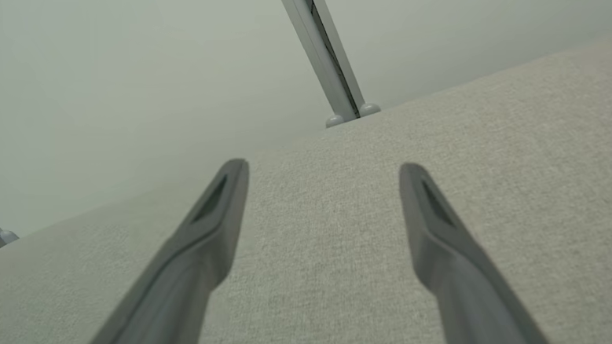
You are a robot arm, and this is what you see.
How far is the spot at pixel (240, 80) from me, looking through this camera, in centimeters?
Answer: Around 72.3 centimeters.
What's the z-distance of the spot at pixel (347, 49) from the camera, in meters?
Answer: Around 0.661 meters.
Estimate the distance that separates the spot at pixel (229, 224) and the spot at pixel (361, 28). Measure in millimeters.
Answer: Around 614 millimeters.
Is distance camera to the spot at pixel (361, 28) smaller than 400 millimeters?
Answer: Nope.
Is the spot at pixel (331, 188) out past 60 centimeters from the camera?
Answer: Nope.
